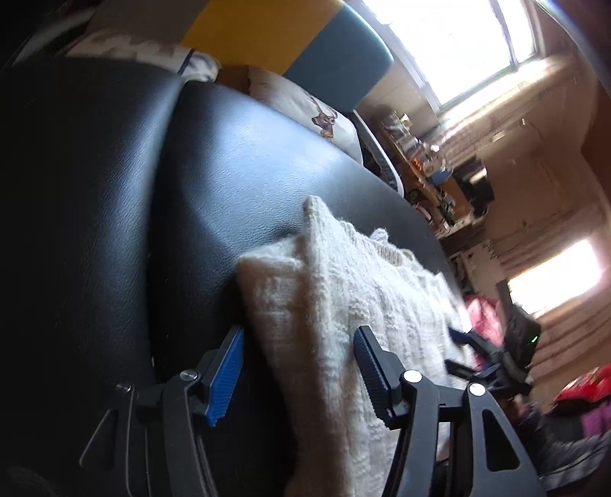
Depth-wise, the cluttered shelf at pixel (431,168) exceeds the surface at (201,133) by 122.2 cm.
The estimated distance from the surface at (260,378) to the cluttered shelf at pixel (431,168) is 177.5 cm.
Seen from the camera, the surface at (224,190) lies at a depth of 17.2 cm.
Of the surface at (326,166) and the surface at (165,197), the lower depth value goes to the surface at (165,197).
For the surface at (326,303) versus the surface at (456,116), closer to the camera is the surface at (326,303).
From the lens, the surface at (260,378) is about 12.5 cm away.
